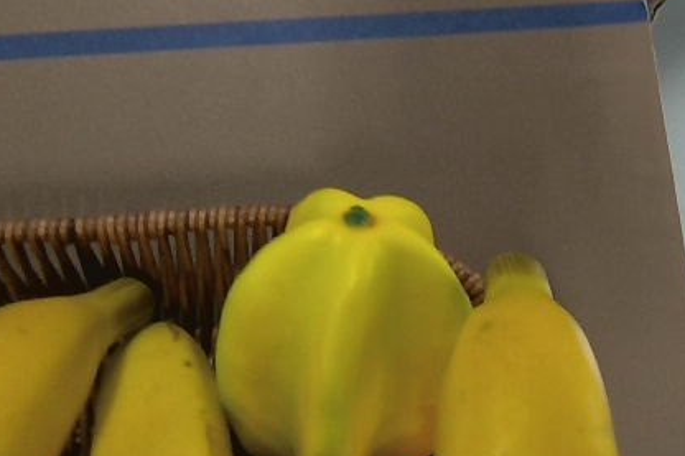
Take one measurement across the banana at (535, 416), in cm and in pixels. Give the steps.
Actual span ~ 3.2 cm
Edges: (440, 416), (610, 416)
Apparent span = 610 - 440 = 170 px
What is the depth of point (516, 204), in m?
0.29
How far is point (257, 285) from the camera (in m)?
0.19
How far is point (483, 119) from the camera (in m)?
0.30
